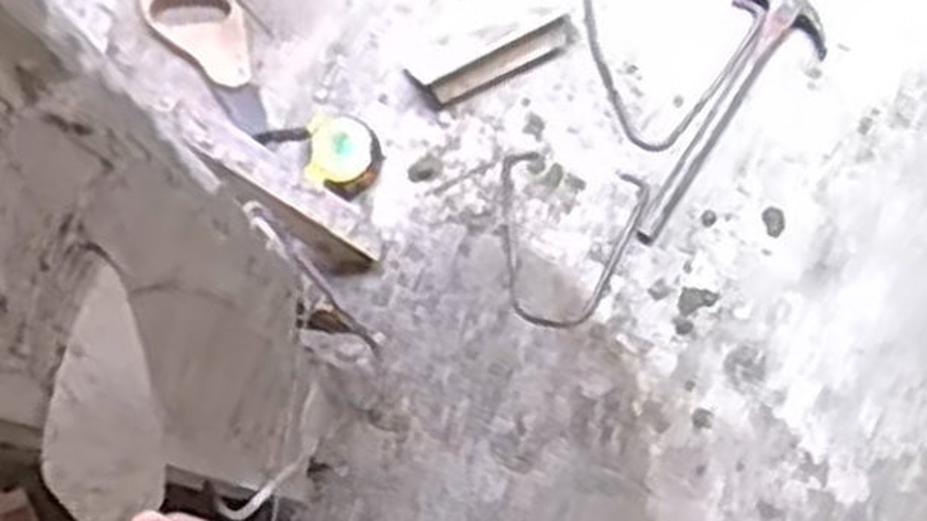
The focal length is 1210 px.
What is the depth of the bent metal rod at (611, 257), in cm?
133.2
